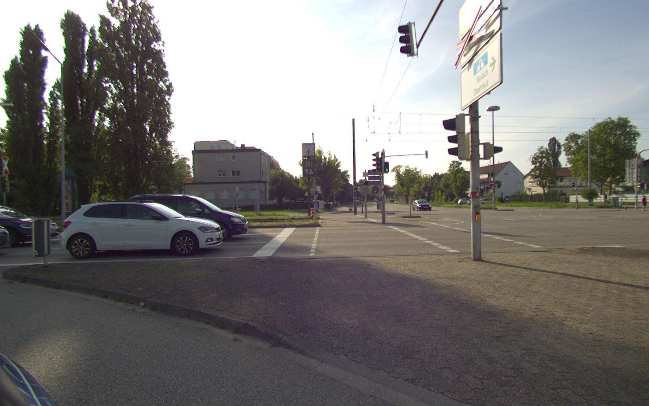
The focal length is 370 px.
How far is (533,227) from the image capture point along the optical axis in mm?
16569

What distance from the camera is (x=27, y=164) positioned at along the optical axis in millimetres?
49079

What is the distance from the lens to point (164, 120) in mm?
47056

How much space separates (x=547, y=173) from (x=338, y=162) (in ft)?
113

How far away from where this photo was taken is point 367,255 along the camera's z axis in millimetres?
9311

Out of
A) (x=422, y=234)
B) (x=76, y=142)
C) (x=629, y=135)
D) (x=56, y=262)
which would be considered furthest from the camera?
(x=629, y=135)

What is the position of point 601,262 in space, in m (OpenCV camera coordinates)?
(5.67, 1.19, 7.64)

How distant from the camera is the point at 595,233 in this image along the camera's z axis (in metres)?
13.4

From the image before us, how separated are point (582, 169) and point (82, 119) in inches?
3205

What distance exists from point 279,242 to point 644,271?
9103 millimetres

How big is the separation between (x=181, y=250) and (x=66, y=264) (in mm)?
2547

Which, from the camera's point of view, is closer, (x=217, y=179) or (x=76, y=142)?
(x=76, y=142)

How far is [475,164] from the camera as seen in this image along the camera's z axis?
800cm

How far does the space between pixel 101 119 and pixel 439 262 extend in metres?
56.0

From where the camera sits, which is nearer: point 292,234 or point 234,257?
point 234,257

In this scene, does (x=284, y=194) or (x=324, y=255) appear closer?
(x=324, y=255)

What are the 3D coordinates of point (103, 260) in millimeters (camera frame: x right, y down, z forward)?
(-5583, 1403, 9218)

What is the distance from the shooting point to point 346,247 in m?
11.0

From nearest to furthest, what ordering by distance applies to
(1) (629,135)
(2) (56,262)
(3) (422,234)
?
1. (2) (56,262)
2. (3) (422,234)
3. (1) (629,135)

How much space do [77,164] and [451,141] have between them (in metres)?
53.8

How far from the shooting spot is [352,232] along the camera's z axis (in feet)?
51.3

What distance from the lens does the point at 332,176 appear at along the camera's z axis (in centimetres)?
6103

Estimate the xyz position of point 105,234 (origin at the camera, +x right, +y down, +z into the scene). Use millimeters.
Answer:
(-5538, 770, 9231)
